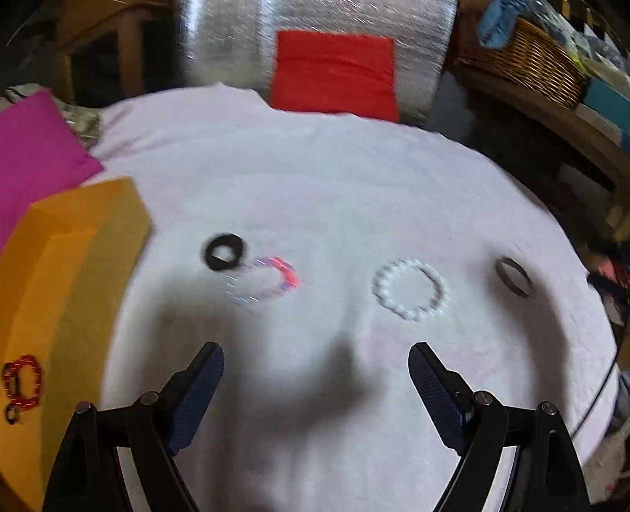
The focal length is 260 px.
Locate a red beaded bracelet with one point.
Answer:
(22, 380)

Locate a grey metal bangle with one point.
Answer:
(513, 277)

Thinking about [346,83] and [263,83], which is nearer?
[346,83]

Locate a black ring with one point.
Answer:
(223, 252)

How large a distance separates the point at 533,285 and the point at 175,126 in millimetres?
695

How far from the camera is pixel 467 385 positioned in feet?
0.236

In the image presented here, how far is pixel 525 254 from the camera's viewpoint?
27.9 cm

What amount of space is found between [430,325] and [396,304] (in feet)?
0.109

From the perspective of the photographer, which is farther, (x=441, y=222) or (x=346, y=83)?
(x=346, y=83)

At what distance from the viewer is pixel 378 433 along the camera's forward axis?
0.131m

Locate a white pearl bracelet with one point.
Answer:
[410,290]

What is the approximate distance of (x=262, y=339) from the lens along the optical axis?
171 millimetres

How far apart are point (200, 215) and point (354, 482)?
277 mm

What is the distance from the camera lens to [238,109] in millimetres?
497

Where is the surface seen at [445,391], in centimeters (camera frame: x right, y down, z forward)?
(4.5, 4.6, 7.1)

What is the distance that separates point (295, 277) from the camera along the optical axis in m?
0.211

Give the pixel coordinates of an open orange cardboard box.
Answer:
(62, 281)

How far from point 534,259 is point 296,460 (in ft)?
1.260

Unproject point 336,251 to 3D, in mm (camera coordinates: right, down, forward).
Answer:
(19, -4, 234)

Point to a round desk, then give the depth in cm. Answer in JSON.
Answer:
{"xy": [357, 188], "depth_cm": 31.2}

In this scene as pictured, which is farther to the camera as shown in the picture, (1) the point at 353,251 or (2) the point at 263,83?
(2) the point at 263,83

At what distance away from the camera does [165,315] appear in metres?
0.175

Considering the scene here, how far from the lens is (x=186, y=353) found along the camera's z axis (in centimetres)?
15.7
